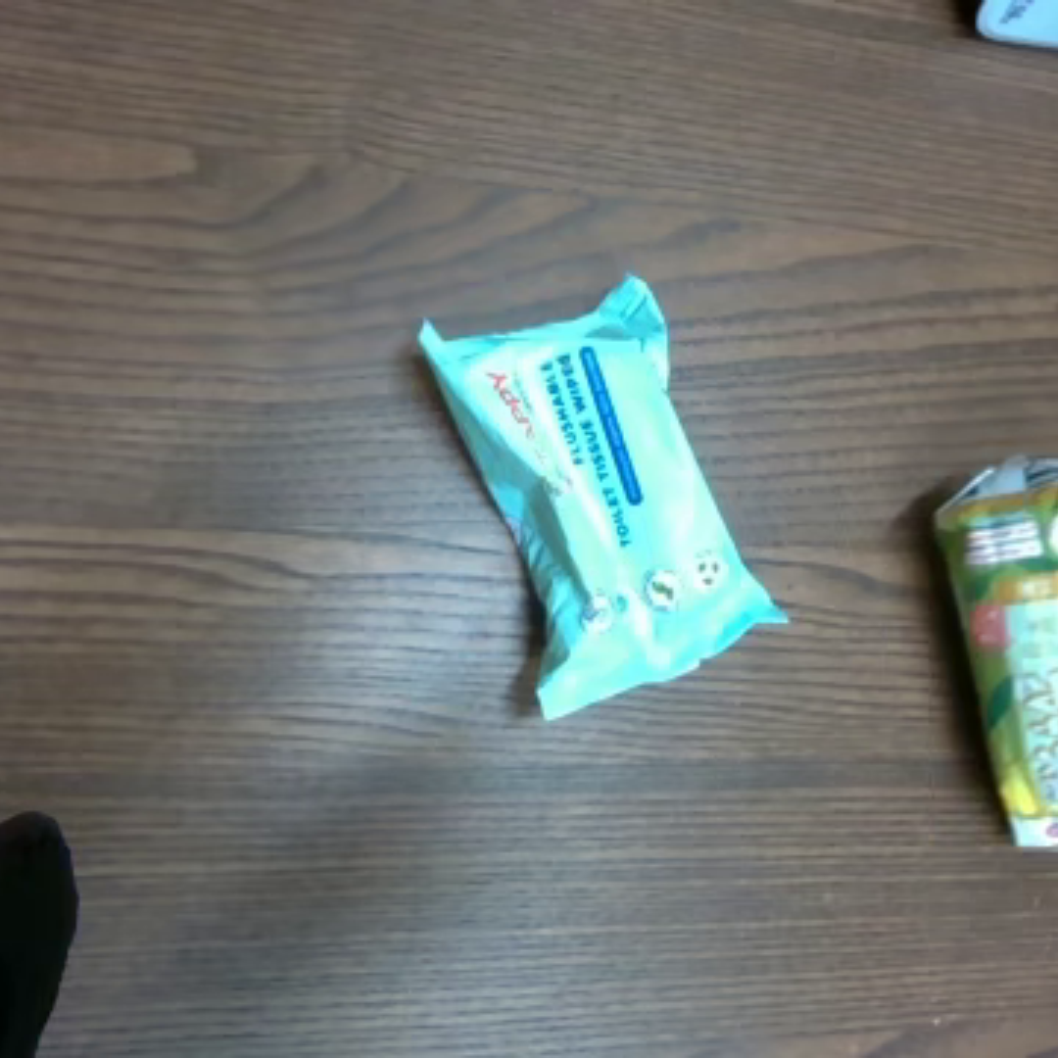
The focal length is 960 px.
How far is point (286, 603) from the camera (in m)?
0.291
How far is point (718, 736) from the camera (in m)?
0.318
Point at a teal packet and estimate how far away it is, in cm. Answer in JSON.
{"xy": [556, 386], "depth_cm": 28.6}
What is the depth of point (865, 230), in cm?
35.8
